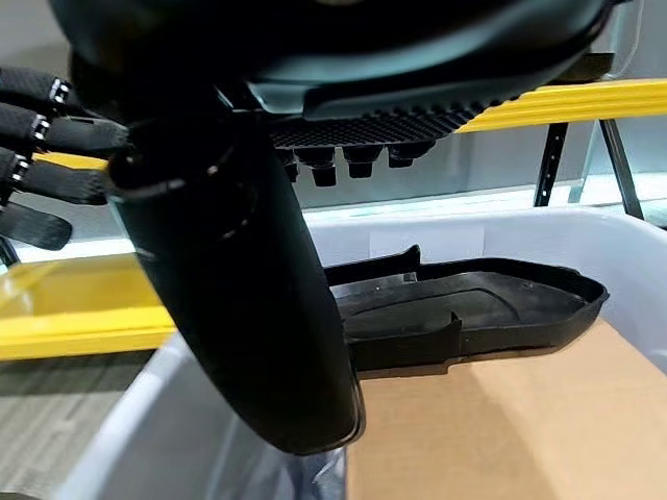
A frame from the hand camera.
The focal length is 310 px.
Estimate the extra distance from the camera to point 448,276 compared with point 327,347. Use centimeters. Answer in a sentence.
In this image, point 448,276 is behind point 327,347 by roughly 22.7 cm.
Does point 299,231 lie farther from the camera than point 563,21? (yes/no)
yes
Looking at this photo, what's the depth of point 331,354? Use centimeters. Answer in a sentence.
Point 331,354 lies at roughly 7.9 cm from the camera.
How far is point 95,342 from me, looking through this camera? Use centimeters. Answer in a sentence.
Judging by eye, point 95,342 is 60.9 cm from the camera.
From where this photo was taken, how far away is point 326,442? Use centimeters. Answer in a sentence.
From where the picture was taken, point 326,442 is about 9.1 cm away.
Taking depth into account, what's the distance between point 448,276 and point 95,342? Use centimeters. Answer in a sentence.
The distance of point 448,276 from point 95,342 is about 66.2 cm.
